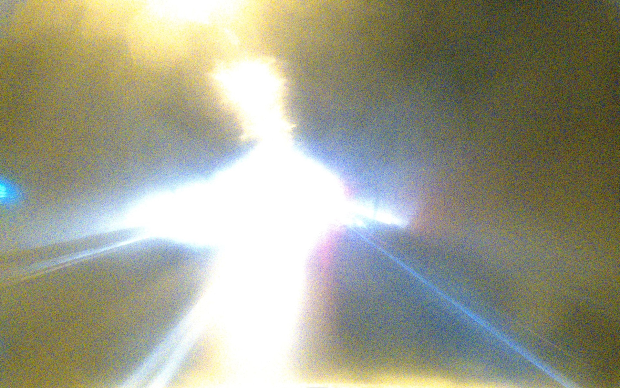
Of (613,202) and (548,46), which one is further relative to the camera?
(548,46)

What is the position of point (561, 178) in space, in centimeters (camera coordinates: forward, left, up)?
(802, -378, 18)

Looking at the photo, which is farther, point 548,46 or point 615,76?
point 548,46

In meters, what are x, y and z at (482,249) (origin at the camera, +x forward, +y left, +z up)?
(10.96, -3.53, -1.17)

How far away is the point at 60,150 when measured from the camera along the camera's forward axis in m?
14.1

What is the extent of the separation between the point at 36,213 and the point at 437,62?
412 inches

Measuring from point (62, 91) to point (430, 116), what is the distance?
9.97m

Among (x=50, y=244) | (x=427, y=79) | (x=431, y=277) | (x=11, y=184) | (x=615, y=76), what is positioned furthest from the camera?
(x=427, y=79)

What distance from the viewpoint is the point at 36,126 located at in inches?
491

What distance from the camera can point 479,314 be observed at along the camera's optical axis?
6.59 metres

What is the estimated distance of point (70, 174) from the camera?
48.3ft

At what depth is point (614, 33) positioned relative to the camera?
250 inches

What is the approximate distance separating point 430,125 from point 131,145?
11336 millimetres

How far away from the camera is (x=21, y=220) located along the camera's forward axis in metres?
11.8

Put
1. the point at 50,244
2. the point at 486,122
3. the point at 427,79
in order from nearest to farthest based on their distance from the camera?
the point at 486,122 → the point at 50,244 → the point at 427,79

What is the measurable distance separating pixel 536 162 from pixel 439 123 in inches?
227

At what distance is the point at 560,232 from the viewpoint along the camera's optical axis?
7918 mm

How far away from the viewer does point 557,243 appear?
7965 millimetres

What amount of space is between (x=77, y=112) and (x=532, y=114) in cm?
1171

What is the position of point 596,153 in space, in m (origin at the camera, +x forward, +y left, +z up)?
(6.95, -3.75, 0.47)

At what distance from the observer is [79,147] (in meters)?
15.1

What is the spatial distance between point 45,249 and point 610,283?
12133 mm

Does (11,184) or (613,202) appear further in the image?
(11,184)
